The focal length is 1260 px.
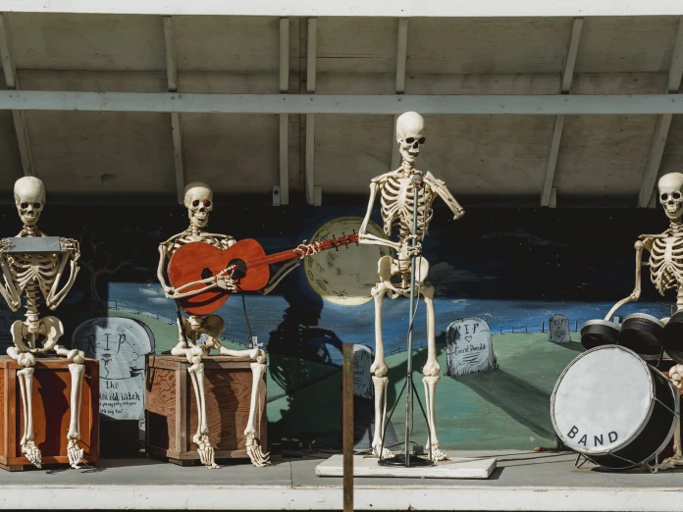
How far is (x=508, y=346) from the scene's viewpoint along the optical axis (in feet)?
34.1

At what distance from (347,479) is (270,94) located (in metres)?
3.68

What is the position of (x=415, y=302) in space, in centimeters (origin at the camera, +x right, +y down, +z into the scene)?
(59, 37, 1003)

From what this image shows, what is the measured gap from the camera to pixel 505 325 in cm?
1040

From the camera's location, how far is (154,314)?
10.4 m

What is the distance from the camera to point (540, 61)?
375 inches

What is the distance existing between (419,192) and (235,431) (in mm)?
2195

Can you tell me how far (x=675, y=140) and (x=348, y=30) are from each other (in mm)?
2851

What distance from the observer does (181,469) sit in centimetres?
887

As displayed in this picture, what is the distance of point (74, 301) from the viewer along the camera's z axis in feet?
34.0

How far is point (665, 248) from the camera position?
9361 millimetres

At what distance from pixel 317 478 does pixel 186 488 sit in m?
0.92

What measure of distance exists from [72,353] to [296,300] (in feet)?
7.03

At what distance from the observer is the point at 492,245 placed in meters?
10.5

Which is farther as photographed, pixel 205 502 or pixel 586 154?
pixel 586 154

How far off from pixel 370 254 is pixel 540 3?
2.68 meters

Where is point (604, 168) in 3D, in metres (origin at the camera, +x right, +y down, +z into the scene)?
(2.16, -0.72, 10.29)

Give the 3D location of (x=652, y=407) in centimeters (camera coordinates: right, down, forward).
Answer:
(208, 102, 840)

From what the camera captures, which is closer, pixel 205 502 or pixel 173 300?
pixel 205 502

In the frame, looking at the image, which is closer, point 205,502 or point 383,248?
point 205,502

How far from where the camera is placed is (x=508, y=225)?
414 inches
